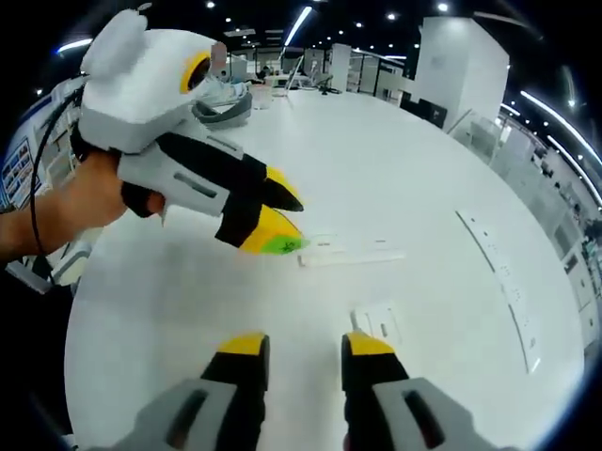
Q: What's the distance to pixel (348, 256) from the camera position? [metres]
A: 0.187 metres.
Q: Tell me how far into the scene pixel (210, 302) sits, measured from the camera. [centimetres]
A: Somewhere near 14.7 centimetres.
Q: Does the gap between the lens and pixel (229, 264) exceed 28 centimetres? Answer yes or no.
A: no
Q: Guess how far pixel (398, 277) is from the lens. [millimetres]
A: I'd say 174 millimetres.
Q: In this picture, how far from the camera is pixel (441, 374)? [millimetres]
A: About 108 millimetres.
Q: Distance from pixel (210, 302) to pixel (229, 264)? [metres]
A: About 0.040 metres, straight-line.
